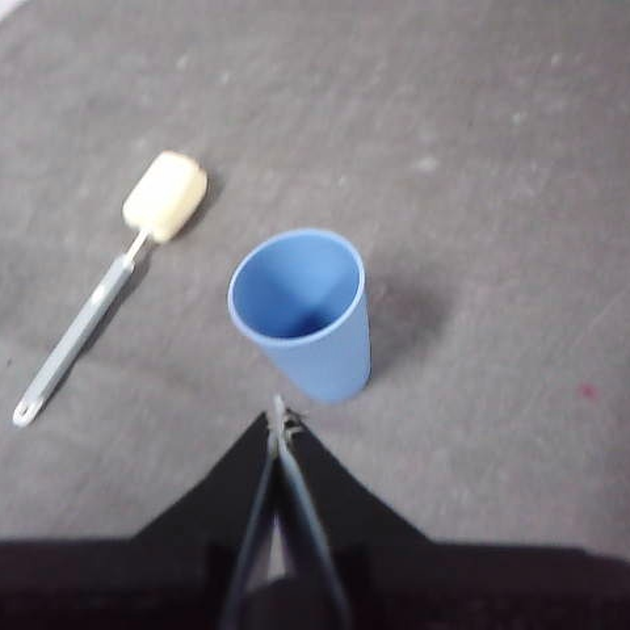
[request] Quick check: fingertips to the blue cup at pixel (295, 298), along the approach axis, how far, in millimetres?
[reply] Around 269 millimetres
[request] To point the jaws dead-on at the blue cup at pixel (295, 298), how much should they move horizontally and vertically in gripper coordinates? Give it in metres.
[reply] Right: 0.013 metres / down: 0.066 metres
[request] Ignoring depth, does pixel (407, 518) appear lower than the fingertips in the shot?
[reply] Yes
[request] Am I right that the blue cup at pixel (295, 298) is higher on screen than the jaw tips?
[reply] Yes
